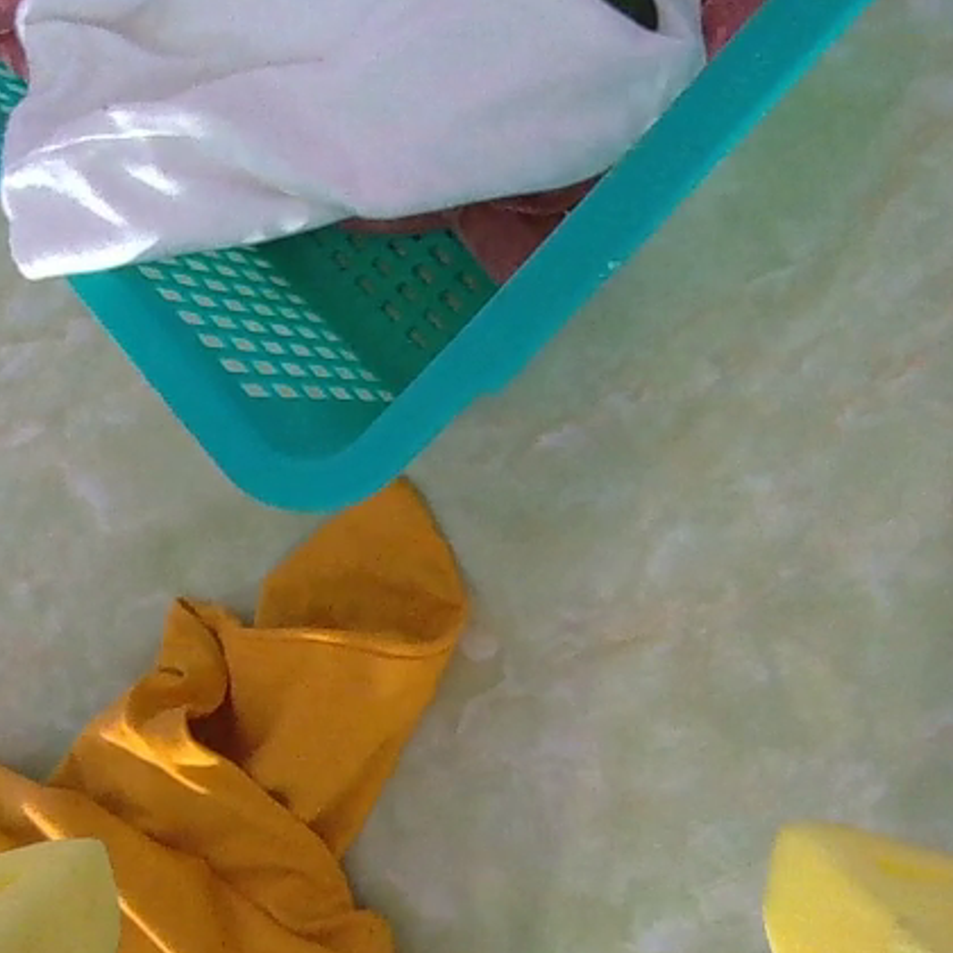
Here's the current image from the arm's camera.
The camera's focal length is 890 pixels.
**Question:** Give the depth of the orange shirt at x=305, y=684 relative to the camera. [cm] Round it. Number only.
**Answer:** 31

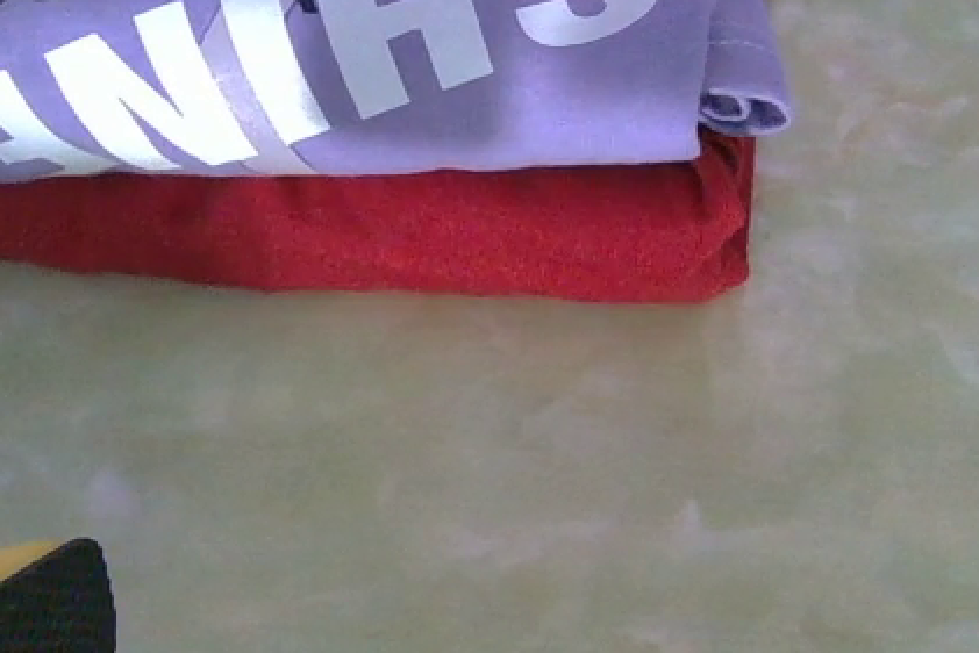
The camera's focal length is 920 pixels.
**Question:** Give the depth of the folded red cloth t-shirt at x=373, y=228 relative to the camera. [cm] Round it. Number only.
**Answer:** 19

